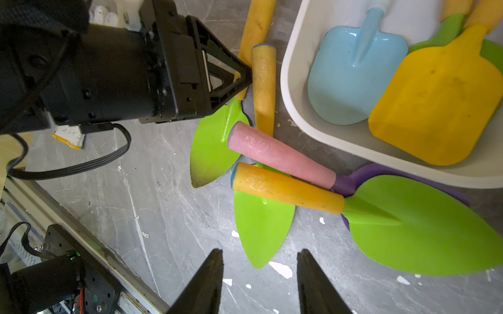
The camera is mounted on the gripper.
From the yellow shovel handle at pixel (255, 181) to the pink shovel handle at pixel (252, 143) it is 32 millimetres.
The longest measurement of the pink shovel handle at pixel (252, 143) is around 103 millimetres.
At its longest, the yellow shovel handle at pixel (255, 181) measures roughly 102 millimetres.
